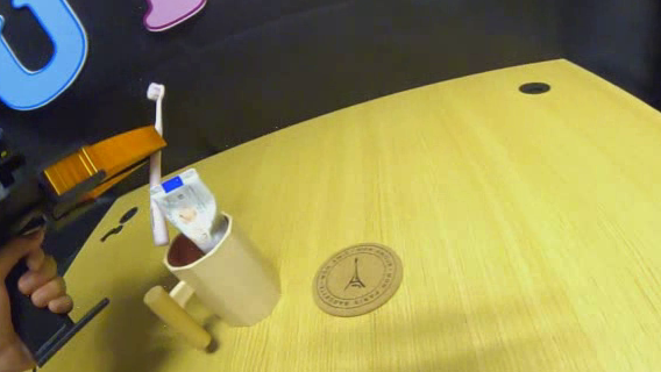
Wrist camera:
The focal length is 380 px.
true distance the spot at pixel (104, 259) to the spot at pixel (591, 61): 109.3 centimeters
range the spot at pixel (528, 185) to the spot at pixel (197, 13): 58.8 centimeters
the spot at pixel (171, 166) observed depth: 80.6 centimeters
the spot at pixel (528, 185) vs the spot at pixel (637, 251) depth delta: 12.8 centimeters
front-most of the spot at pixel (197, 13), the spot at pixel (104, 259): the spot at pixel (197, 13)
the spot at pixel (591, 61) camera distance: 58.4 centimeters
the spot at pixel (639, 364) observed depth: 16.1 centimeters
